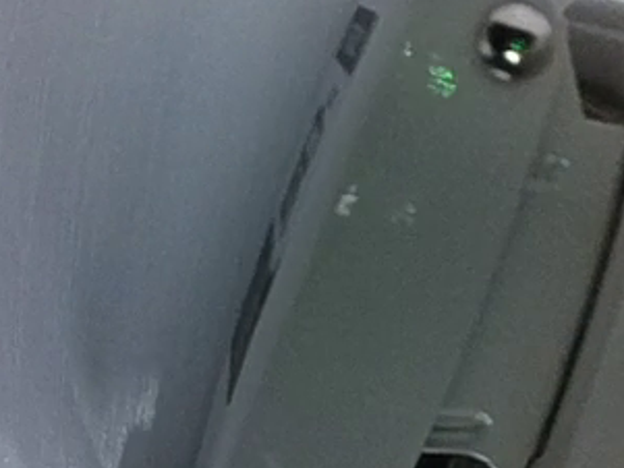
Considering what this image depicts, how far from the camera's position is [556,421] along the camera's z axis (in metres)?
0.06

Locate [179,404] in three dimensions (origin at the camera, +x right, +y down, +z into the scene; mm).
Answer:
(-18, 23, 92)

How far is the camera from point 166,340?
8.8cm

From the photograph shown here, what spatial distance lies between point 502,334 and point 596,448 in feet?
0.05

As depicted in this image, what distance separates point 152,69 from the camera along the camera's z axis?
0.245ft

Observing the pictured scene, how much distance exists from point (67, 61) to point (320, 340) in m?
0.04

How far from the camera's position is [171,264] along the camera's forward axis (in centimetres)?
8.4

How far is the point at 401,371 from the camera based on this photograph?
5.9 cm

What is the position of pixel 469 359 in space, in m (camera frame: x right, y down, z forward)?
(0.014, 0.011, 0.061)

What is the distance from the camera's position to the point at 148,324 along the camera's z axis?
0.09 meters

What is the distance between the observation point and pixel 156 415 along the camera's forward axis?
0.09 m

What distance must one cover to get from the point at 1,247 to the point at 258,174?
3.2 centimetres

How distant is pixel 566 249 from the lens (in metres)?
0.06

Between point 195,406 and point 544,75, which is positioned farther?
point 195,406

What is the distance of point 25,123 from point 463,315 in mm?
52

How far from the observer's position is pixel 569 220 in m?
0.06

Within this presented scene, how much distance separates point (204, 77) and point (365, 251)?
0.03m

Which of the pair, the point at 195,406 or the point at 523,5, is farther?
the point at 195,406

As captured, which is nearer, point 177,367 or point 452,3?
point 452,3

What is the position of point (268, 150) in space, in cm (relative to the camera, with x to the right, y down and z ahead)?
(-0.5, -1.0, 8.1)
